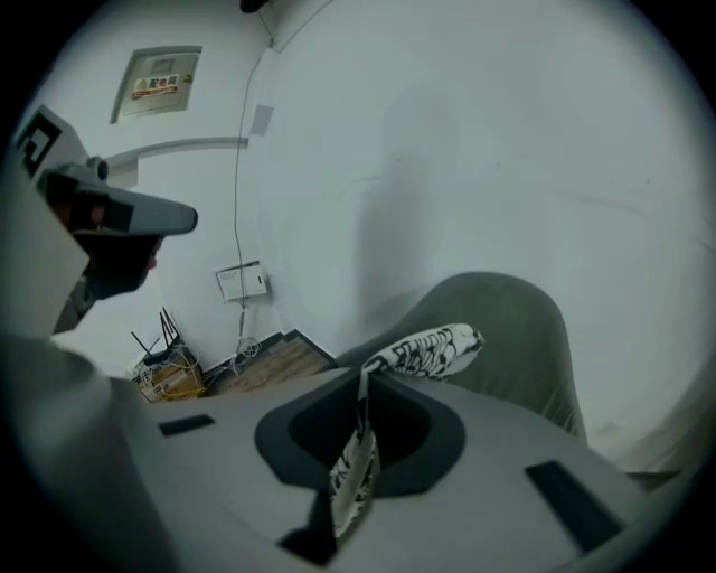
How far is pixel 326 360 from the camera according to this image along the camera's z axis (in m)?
1.09

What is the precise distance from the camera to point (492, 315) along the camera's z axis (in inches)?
11.38

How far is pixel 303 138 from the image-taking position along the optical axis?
58.9 centimetres

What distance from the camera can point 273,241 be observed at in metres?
1.01

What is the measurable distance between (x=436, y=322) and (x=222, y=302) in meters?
1.21

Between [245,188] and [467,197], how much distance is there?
119.3 centimetres

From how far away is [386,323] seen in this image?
61.5 cm

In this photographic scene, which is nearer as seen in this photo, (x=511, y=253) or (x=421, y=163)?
(x=511, y=253)

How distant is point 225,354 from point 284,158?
1291 mm

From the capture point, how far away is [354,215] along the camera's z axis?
0.56 metres

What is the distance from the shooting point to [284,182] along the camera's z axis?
0.77 metres

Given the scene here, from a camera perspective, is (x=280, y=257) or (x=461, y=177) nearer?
(x=461, y=177)

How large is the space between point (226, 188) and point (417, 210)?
1.10 metres

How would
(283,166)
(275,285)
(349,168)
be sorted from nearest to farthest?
(349,168)
(283,166)
(275,285)

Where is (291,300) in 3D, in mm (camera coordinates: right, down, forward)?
(-475, 101, 1108)

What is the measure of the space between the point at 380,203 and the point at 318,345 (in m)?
0.96

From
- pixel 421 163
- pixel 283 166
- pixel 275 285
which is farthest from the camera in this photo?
pixel 275 285

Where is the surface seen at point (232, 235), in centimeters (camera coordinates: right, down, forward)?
(-80.4, -31.3, 88.8)

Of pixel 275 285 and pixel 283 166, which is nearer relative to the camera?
pixel 283 166

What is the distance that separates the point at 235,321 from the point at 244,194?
84.7cm

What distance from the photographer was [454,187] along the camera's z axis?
0.34m

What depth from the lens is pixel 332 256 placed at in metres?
0.70

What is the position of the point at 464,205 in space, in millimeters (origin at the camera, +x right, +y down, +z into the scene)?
(245, -190, 342)
